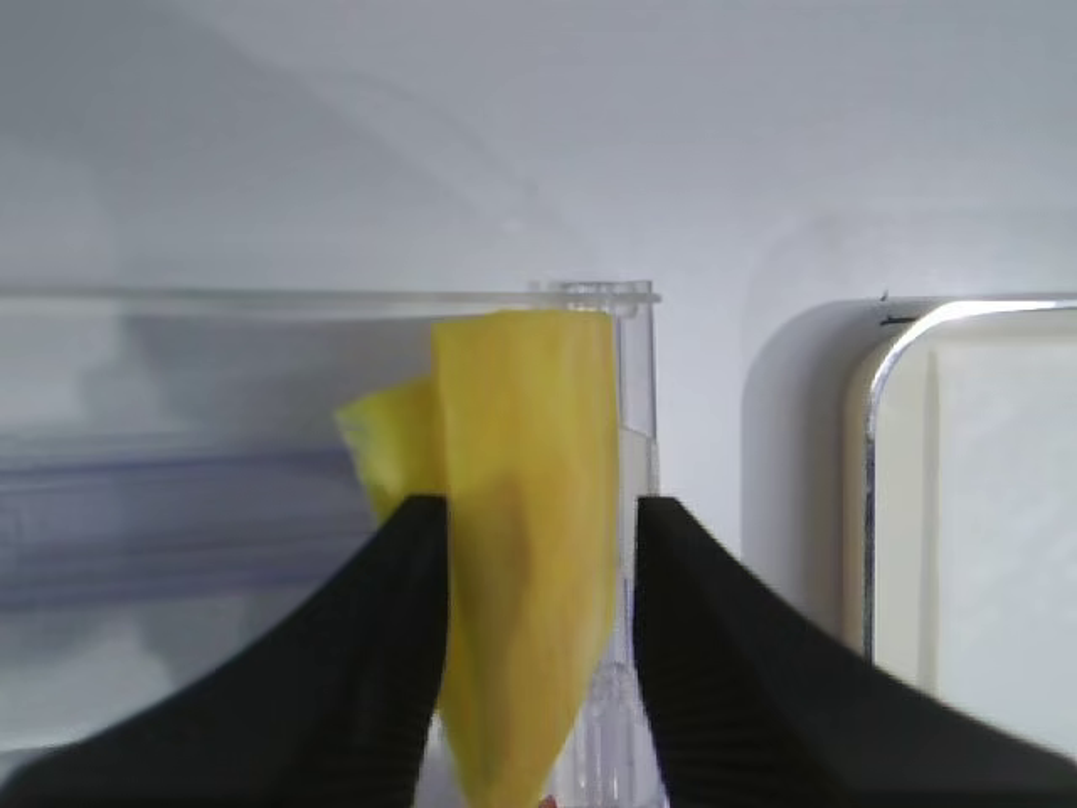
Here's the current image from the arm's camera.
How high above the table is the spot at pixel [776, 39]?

0.0 cm.

